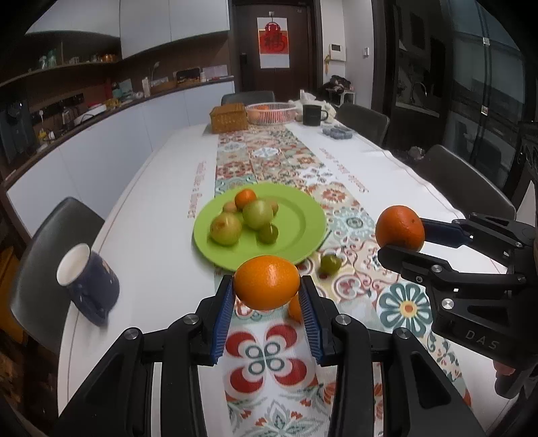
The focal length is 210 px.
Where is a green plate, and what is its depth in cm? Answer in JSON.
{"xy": [299, 219], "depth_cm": 35.7}
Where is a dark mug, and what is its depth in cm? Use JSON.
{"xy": [92, 284], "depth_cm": 20.1}
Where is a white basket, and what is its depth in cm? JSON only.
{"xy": [273, 113], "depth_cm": 83.5}
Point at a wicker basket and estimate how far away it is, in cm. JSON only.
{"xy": [228, 117], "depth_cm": 78.2}
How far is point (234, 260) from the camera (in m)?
0.29
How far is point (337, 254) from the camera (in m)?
0.30
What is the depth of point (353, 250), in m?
0.30
